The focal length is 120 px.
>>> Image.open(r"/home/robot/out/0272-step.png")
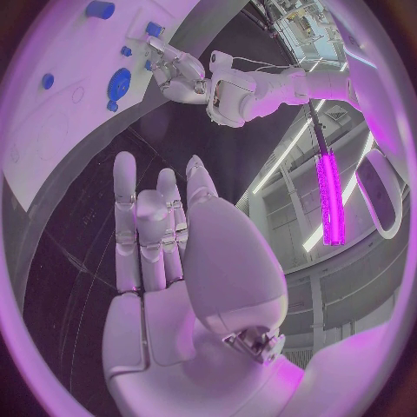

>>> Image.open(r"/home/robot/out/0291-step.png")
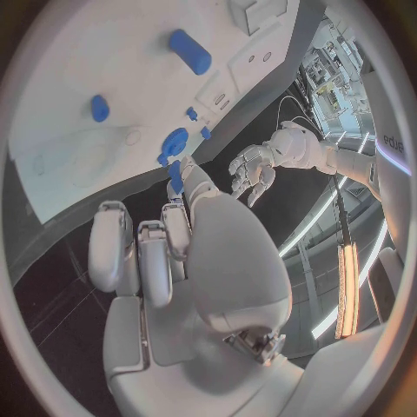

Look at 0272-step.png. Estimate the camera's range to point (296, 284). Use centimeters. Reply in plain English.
Around 130 cm.
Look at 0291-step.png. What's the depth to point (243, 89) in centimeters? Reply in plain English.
Around 21 cm.
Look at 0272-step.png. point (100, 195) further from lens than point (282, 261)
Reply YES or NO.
NO
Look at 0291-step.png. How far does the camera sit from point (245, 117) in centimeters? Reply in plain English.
Somewhere near 42 cm.
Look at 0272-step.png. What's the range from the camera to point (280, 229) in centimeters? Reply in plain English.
It's 248 cm away.
